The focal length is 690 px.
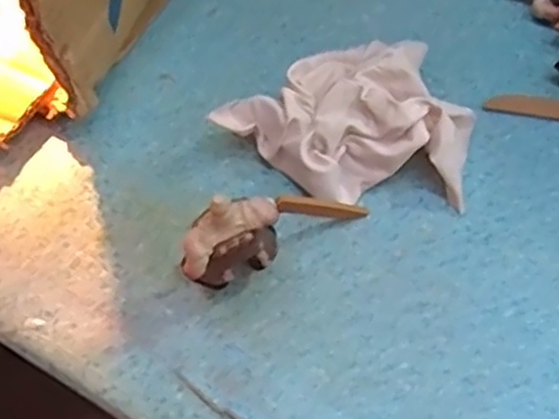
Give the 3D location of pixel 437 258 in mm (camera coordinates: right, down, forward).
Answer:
(62, 20, 269)

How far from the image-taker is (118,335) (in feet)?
0.870

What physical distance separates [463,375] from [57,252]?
16.4 centimetres

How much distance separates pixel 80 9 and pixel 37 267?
102mm

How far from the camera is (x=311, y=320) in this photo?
0.860 ft

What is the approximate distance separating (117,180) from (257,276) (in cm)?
7.6

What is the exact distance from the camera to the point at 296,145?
0.911 ft

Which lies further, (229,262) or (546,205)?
(546,205)

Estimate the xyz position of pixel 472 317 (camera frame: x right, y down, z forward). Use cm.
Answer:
(7.3, 4.1, 25.8)

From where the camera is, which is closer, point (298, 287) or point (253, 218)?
point (253, 218)

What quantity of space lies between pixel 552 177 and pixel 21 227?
21.9 centimetres

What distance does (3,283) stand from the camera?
0.278 m

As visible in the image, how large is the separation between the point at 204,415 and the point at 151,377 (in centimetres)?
2.5

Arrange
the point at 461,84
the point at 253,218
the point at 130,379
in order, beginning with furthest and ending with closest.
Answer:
the point at 461,84
the point at 130,379
the point at 253,218

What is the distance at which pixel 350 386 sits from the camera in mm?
250

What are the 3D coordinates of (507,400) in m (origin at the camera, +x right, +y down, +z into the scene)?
(0.081, 0.068, 0.244)

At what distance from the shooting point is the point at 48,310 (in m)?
0.273

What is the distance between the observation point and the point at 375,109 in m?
0.269

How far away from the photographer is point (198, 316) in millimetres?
267

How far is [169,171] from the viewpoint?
0.297 m

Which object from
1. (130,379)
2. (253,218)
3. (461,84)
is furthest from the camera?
(461,84)

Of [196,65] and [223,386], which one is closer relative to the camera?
[223,386]

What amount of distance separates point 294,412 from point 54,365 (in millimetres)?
91
